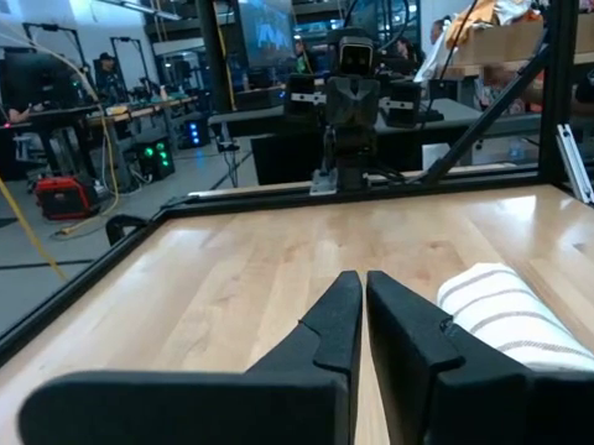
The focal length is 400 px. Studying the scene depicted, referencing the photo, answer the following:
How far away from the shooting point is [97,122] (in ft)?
12.552

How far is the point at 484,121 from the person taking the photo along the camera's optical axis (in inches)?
25.73

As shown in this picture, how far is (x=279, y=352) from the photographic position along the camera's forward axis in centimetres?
6.5

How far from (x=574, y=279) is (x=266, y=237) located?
41.9 centimetres

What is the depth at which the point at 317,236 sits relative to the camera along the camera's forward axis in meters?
0.618

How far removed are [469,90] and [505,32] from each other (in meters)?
0.266

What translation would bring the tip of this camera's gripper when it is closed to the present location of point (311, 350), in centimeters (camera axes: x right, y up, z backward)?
(-1.7, -0.1, 4.3)

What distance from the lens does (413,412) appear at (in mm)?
71

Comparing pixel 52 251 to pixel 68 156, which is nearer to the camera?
pixel 52 251

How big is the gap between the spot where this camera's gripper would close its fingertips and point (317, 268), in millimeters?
413

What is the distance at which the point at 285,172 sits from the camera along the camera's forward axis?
1547 mm

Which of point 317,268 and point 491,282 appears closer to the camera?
point 491,282

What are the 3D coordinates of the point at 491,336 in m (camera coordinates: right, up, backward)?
(0.134, -0.079, -0.263)

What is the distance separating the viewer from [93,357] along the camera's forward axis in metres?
0.404

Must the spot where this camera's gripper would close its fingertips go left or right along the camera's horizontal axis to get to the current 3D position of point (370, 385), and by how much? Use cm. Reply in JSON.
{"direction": "right", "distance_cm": 4.1}

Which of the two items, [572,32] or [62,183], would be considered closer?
[572,32]

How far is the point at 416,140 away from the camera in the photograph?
42.17 inches

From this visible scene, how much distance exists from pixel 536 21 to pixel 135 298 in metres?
1.870

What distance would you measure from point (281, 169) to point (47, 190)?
2.911 meters

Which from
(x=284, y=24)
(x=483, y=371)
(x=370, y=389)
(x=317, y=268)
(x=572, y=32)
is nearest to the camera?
(x=483, y=371)

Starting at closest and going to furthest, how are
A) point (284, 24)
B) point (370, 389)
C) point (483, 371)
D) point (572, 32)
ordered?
1. point (483, 371)
2. point (370, 389)
3. point (572, 32)
4. point (284, 24)

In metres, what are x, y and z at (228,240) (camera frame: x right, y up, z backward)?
(-0.108, -0.029, -0.654)

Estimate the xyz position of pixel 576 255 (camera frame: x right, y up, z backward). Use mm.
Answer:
(341, -40, -460)

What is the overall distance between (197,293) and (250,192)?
0.373 m

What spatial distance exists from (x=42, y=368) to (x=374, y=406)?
1.040ft

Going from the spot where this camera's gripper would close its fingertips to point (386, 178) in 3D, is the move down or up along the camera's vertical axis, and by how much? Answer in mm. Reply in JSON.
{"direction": "up", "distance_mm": 104}

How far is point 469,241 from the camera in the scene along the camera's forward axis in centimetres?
53.5
